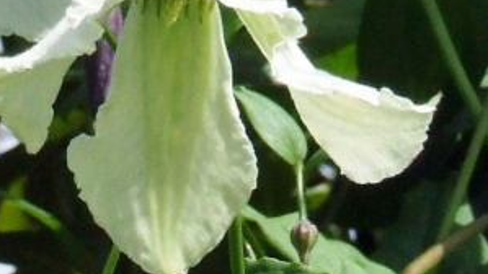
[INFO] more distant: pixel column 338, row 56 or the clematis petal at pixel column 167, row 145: pixel column 338, row 56
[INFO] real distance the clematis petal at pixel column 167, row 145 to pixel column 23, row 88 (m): 0.026
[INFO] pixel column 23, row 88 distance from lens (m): 0.398
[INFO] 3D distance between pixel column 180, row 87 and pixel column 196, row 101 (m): 0.004
